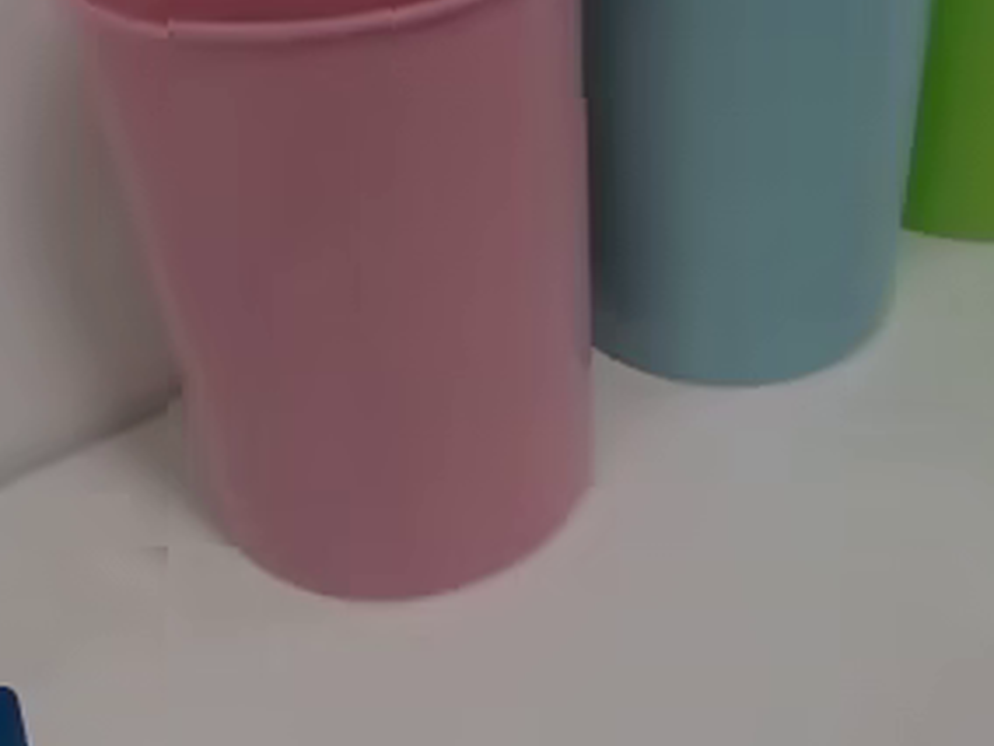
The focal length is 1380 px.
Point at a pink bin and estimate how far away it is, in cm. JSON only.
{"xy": [365, 201], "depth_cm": 39.4}
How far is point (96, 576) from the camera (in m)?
0.52
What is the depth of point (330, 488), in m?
0.46
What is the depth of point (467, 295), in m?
0.43
